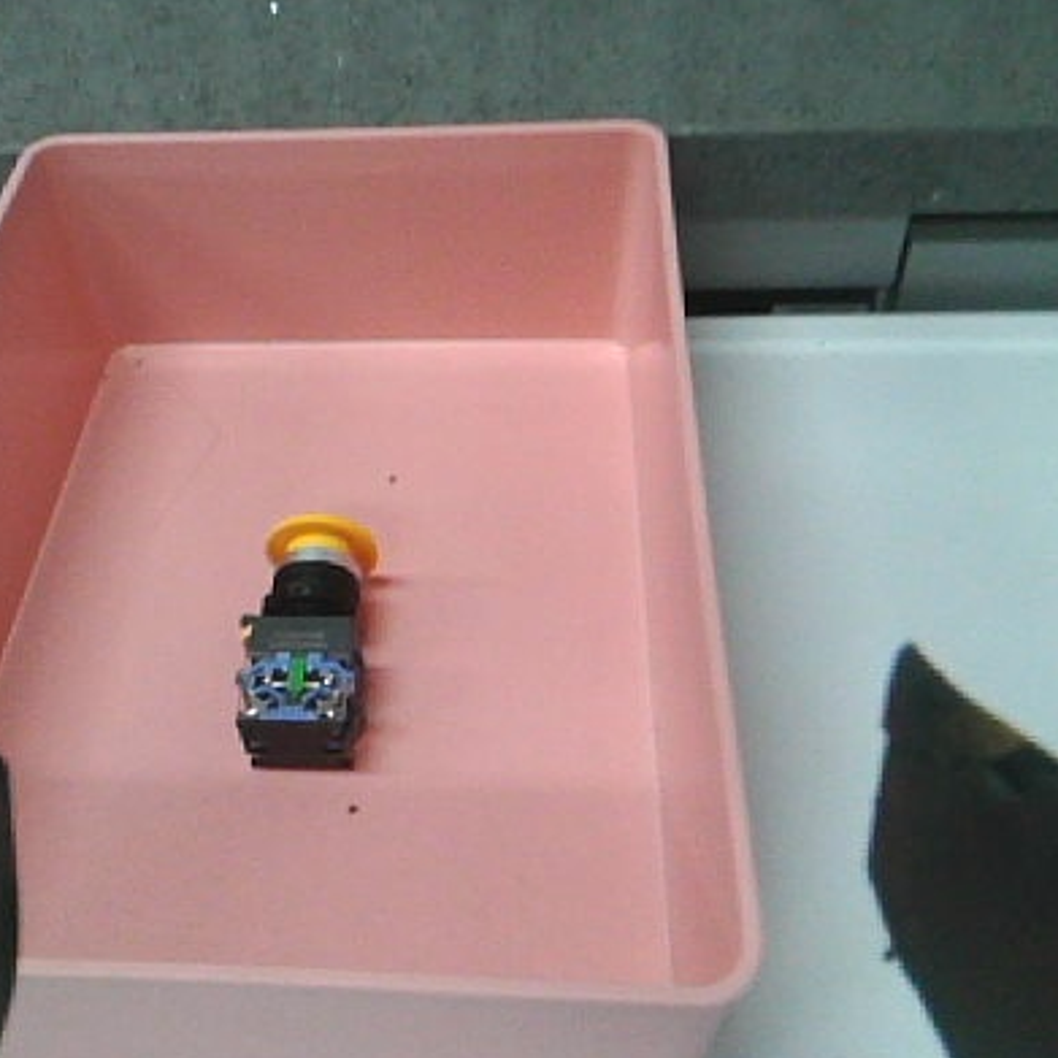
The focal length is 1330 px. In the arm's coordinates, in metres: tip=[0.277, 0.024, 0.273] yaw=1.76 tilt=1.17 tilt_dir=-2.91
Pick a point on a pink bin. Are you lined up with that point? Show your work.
Pink bin: pixel (694, 629)
Where the gripper would land if lowered vertically: below the picture
Error right in the picture: about 0.050 m
Error up in the picture: about 0.146 m
Picture right, in the arm's axes = (cos(yaw), sin(yaw)) = (cos(1.76), sin(1.76)) = (-0.188, 0.982)
Picture up, in the arm's axes = (-sin(yaw), cos(yaw)) = (-0.982, -0.188)
Move = error right * picture right + error up * picture up = 0.050 * (-0.188, 0.982) + 0.146 * (-0.982, -0.188) = (-0.153, 0.022) m
Target = tip + move = (0.277, 0.024) + (-0.153, 0.022) = (0.124, 0.046) m
Length of the move = sqrt((-0.153)^2 + 0.022^2) = 0.155 m
Lined up (within 0.02 m)? 0.155 >= 0.02, so no
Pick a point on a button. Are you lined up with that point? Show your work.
Button: pixel (307, 645)
Where the gripper would land if lowered vertically: below the picture
Error right in the picture: about -0.058 m
Error up in the picture: about 0.189 m
Picture right, in the arm's axes = (cos(yaw), sin(yaw)) = (cos(1.76), sin(1.76)) = (-0.188, 0.982)
Picture up, in the arm's axes = (-sin(yaw), cos(yaw)) = (-0.982, -0.188)
Move = error right * picture right + error up * picture up = -0.058 * (-0.188, 0.982) + 0.189 * (-0.982, -0.188) = (-0.175, -0.092) m
Target = tip + move = (0.277, 0.024) + (-0.175, -0.092) = (0.102, -0.068) m
Length of the move = sqrt((-0.175)^2 + (-0.092)^2) = 0.198 m
Lined up (within 0.02 m)? 0.198 >= 0.02, so no
